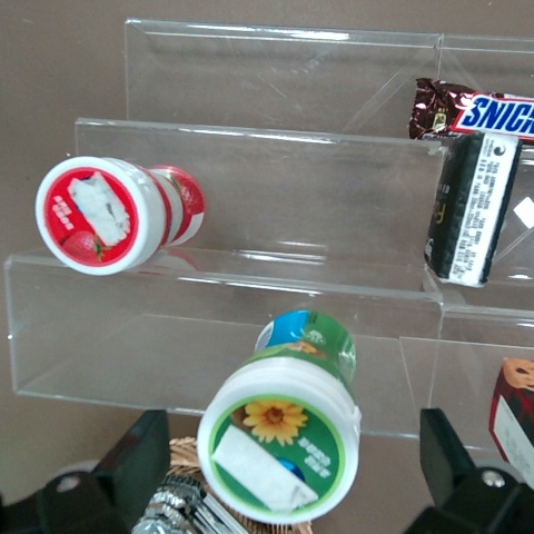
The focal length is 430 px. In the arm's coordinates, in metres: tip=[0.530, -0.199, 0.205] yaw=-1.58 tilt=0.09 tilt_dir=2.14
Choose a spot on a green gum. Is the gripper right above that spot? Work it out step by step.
Green gum: pixel (284, 451)
Spot straight below the gripper: (296, 414)
Gap right in the image ≈ -0.002 m
Gap up in the image ≈ -0.003 m
Image right, in the arm's axes = (cos(yaw), sin(yaw)) = (cos(-1.58), sin(-1.58)) = (-0.009, -1.000)
Image up, in the arm's axes = (-sin(yaw), cos(yaw)) = (1.000, -0.009)
Move = gap right × image right + gap up × image up = -0.002 × (-0.009, -1.000) + (-0.003) × (1.000, -0.009) = (-0.003, 0.002) m
Goal = tip + move = (0.530, -0.199) + (-0.003, 0.002) = (0.527, -0.197) m
Length of the move = √((-0.003)² + 0.002²) = 0.004 m
Lined up (within 0.02 m)? 0.004 < 0.02, so yes
